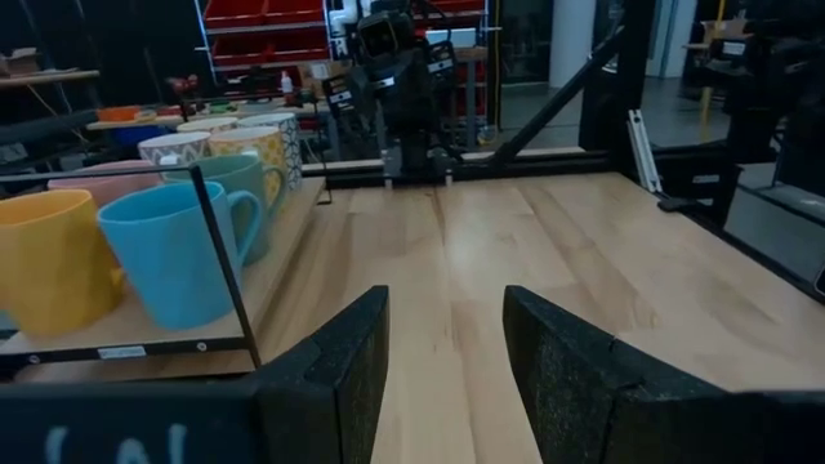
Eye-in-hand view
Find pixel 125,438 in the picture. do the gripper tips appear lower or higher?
The gripper tips are higher in the picture.
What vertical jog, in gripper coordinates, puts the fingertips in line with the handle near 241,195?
Move the gripper 3.5 centimeters down.
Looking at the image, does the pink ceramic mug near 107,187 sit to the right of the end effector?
nope
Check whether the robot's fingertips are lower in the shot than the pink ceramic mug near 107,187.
Yep.
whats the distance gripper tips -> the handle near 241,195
30.7 centimeters away.
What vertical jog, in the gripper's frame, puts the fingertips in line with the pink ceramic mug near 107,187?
It's 3.2 centimeters down in the gripper's frame.
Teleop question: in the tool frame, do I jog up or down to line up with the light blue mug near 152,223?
You'd move down.
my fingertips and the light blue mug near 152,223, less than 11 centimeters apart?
nope
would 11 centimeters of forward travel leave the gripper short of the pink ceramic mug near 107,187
yep
